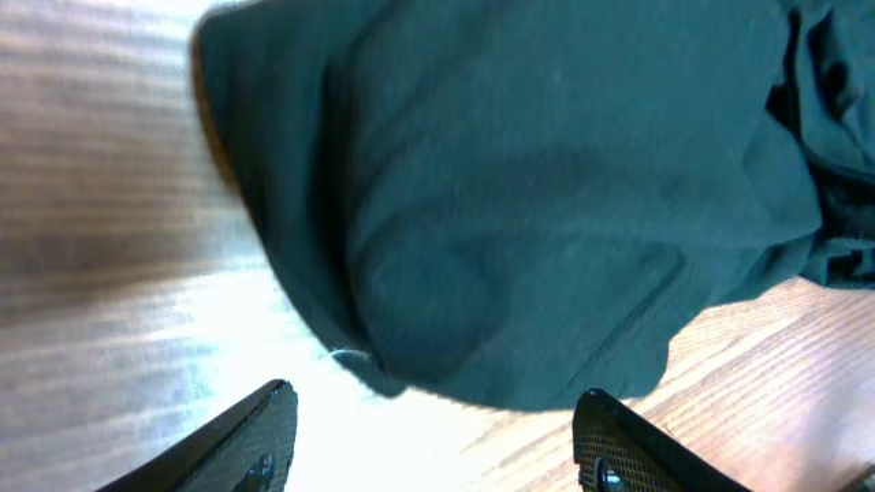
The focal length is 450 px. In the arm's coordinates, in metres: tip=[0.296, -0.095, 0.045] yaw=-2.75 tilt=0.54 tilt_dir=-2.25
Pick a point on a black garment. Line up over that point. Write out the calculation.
Black garment: pixel (544, 172)
Spot straight below the gripper: (362, 327)
Offset right in the image ≈ 0.041 m
Offset up in the image ≈ 0.048 m
Image right, in the arm's axes = (cos(yaw), sin(yaw)) = (cos(-2.75), sin(-2.75)) = (-0.924, -0.382)
Image up, in the arm's axes = (-sin(yaw), cos(yaw)) = (0.382, -0.924)
Move = offset right × image right + offset up × image up = 0.041 × (-0.924, -0.382) + 0.048 × (0.382, -0.924) = (-0.020, -0.060) m
New position = tip + move = (0.296, -0.095) + (-0.020, -0.060) = (0.276, -0.155) m
Length of the move = √((-0.020)² + (-0.060)²) = 0.063 m
Lined up to begin with (within 0.02 m)? 0.063 ≥ 0.02, so no
